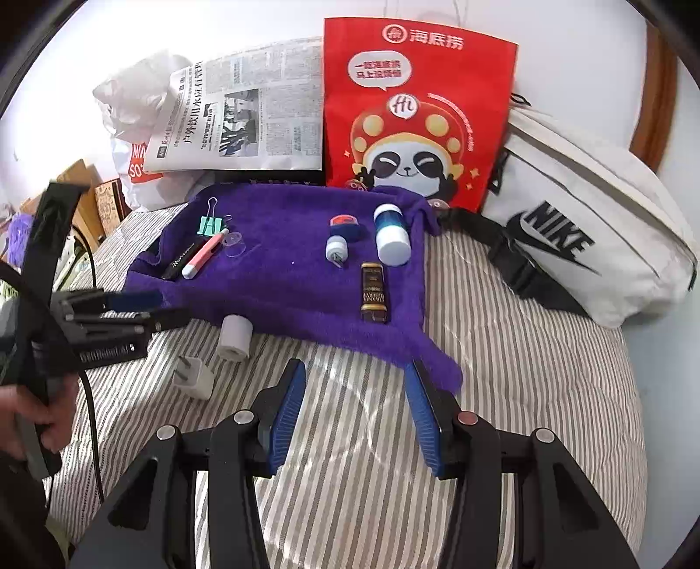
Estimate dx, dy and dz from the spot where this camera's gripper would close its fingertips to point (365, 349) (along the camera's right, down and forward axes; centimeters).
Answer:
(0.7, 0.6, 8.7)

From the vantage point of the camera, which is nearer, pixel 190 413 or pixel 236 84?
pixel 190 413

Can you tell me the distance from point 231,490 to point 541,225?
36.1 cm

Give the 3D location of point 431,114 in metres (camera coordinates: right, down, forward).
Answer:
(0.090, -0.218, 0.260)

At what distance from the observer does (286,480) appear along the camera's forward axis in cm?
15.7

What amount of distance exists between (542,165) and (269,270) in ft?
1.132

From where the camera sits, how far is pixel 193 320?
0.244 metres

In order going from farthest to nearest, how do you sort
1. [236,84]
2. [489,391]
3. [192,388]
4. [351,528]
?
1. [236,84]
2. [489,391]
3. [192,388]
4. [351,528]

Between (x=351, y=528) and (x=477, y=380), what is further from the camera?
(x=477, y=380)

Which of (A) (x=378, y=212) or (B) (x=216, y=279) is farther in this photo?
(A) (x=378, y=212)

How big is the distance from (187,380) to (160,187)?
37.0 centimetres

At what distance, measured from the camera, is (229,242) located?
0.292 metres

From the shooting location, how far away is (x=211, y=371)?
210mm

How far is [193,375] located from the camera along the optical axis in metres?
0.179

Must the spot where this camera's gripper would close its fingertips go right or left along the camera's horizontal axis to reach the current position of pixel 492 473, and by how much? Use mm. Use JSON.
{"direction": "right", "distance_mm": 34}

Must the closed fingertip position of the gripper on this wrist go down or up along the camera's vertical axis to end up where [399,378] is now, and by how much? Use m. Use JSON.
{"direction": "down", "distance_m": 0.030}

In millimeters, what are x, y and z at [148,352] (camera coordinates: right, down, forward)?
(-215, 58, 216)

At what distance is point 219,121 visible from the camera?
296mm

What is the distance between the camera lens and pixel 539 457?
2.09 inches

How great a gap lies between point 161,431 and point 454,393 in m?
0.193

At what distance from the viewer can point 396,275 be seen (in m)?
0.284

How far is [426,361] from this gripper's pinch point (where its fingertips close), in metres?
0.084

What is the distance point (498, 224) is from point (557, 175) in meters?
0.110

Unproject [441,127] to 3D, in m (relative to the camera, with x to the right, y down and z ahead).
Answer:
(0.104, -0.205, 0.267)

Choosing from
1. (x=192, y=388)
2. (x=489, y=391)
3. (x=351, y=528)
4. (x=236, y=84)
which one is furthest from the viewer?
(x=236, y=84)

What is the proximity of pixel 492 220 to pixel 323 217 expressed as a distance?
230 mm

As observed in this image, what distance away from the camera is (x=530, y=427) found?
178mm
